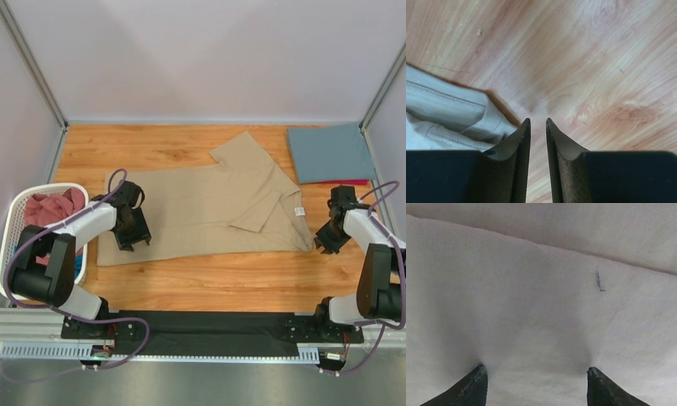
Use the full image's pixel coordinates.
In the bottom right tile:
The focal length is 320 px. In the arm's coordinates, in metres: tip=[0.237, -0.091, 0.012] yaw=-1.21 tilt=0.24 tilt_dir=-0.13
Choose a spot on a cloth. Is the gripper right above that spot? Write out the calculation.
Cloth: at (533, 259)
Where the gripper would land: (535, 368)
Offset right in the image ≈ -0.001 m
Offset up in the image ≈ 0.058 m
Image right, in the arm's axes = (cos(yaw), sin(yaw)) = (cos(-1.21), sin(-1.21)) = (0.353, -0.936)
Image up, in the arm's axes = (-sin(yaw), cos(yaw)) = (0.936, 0.353)
Move = offset right × image right + offset up × image up = -0.001 × (0.353, -0.936) + 0.058 × (0.936, 0.353) = (0.054, 0.021) m
Target = tip + move = (0.237, -0.091) + (0.054, 0.021) = (0.291, -0.070) m
Length of the move = √(0.054² + 0.021²) = 0.058 m
Lined up (within 0.02 m)? 0.058 ≥ 0.02, so no
